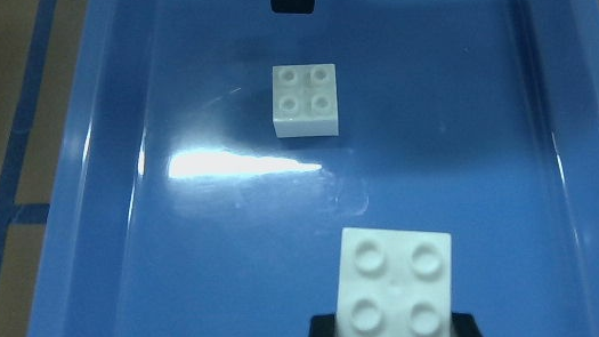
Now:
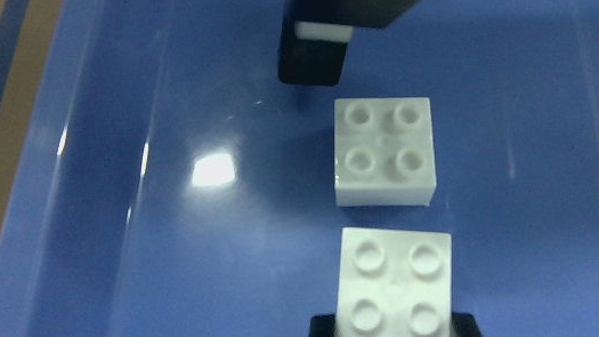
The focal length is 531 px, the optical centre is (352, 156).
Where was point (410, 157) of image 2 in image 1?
[320, 100]
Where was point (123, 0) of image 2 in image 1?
[127, 5]
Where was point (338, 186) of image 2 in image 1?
[275, 121]
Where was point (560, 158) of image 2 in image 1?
[426, 102]
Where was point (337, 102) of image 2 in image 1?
[274, 68]
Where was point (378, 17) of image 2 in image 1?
moved
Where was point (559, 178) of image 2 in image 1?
[425, 115]
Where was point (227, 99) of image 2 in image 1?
[201, 71]
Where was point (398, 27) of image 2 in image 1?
[319, 19]
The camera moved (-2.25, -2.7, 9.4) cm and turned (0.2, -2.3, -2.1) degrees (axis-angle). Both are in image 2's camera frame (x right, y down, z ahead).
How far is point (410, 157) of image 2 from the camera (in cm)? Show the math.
In image 1: (320, 100)
Lens distortion: small
With the camera's turn undone = (320, 100) rotated by (-0.2, 2.3, 2.1) degrees = (343, 101)
Parallax in x = 343 - 410 = -67 px
Pixels from centre = 343 - 352 = -9 px
Depth = (focal length × move right - pixels from centre × move ahead) / parallax = (531 × (-2.25) - (-9) × 9.4) / (-67) = (-1194.75 - (-84.6)) / (-67) = -1110.15 / (-67) = 16.6 cm
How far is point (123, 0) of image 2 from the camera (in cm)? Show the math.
In image 1: (127, 5)
Lens distortion: small
With the camera's turn undone = (127, 5) rotated by (-0.2, 2.3, 2.1) degrees = (157, 2)
Parallax in x = 157 - 123 = 34 px
Pixels from centre = 157 - 352 = -195 px
Depth = (focal length × move right - pixels from centre × move ahead) / parallax = (531 × (-2.25) - (-195) × 9.4) / 34 = (-1194.75 - (-1833)) / 34 = 638.25 / 34 = 18.8 cm
